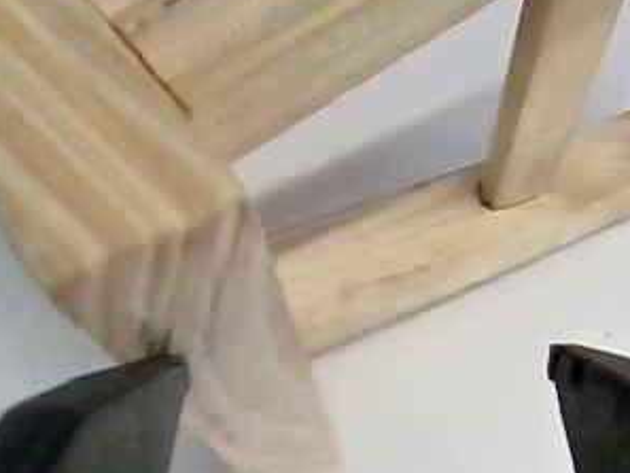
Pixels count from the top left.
Question: What is the depth value of pixel [249, 88]?
Answer: Approx. 11.6 cm.

Question: What is the depth value of pixel [162, 121]?
Answer: Approx. 10.3 cm.

Question: Depth of pixel [160, 158] from the viewer?
Answer: Approx. 9.9 cm.

Question: depth of pixel [537, 64]
Answer: Approx. 17.9 cm.

